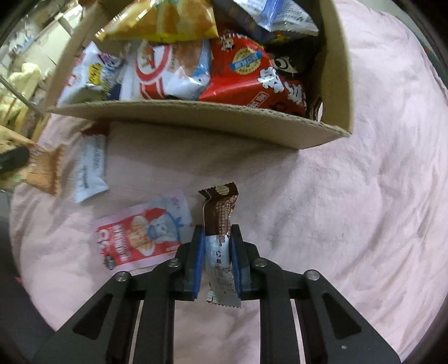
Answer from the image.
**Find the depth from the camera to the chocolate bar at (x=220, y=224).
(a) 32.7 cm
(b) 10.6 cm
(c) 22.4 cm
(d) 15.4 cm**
(b) 10.6 cm

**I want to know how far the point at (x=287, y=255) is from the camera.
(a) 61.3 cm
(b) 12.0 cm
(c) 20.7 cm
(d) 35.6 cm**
(b) 12.0 cm

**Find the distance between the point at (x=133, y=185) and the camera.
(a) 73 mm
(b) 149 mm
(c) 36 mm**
(b) 149 mm

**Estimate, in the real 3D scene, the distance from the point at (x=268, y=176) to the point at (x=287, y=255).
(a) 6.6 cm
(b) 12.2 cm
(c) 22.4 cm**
(a) 6.6 cm

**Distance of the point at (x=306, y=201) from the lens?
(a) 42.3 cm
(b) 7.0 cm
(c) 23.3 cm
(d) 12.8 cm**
(d) 12.8 cm

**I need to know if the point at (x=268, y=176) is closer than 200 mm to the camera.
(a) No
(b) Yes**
(b) Yes

